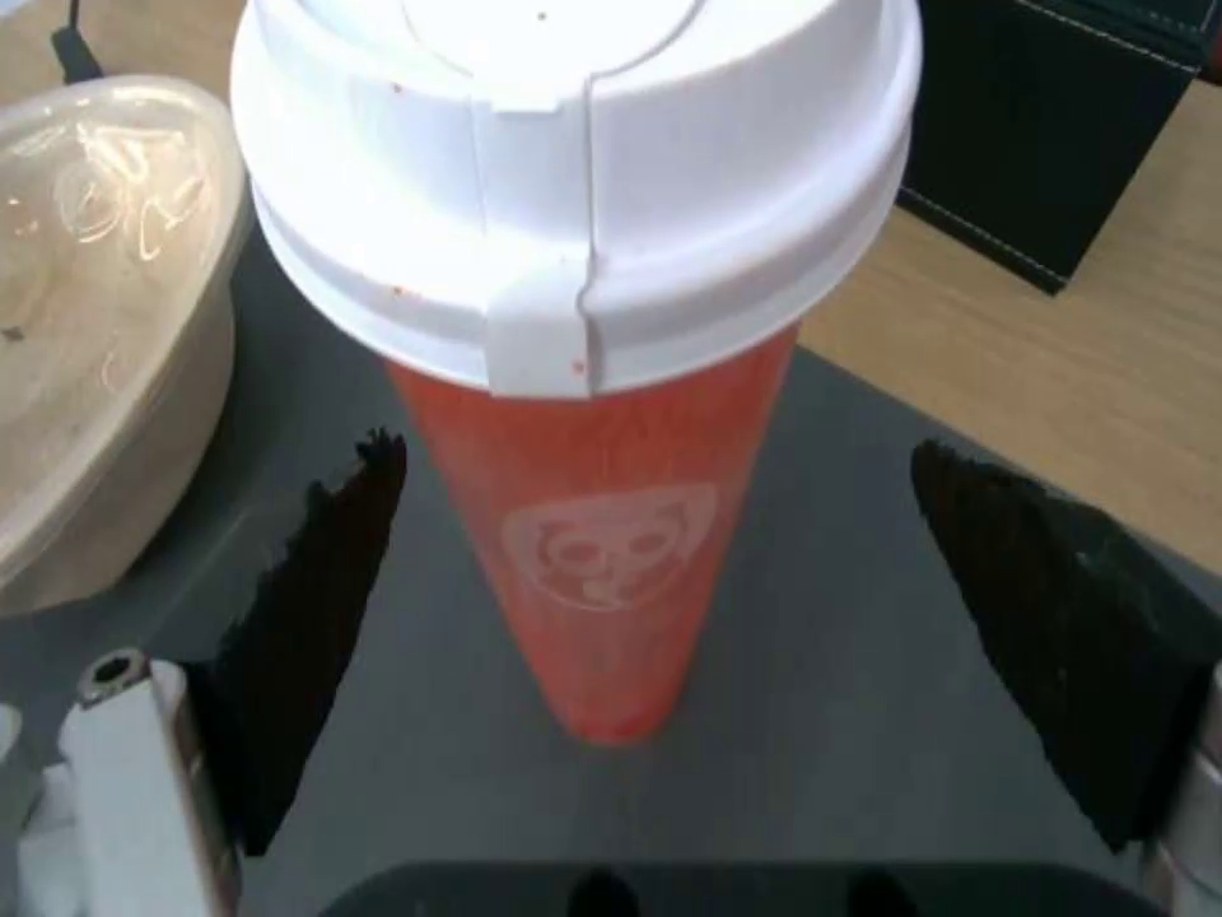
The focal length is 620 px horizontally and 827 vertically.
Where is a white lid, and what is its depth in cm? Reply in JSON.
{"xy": [545, 199], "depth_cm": 5.7}
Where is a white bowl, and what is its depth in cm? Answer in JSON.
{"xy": [125, 201], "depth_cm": 26.2}
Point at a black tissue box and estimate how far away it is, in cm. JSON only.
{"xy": [1050, 97], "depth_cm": 25.9}
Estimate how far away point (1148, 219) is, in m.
0.322
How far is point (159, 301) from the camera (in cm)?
26.7
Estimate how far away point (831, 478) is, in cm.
25.4
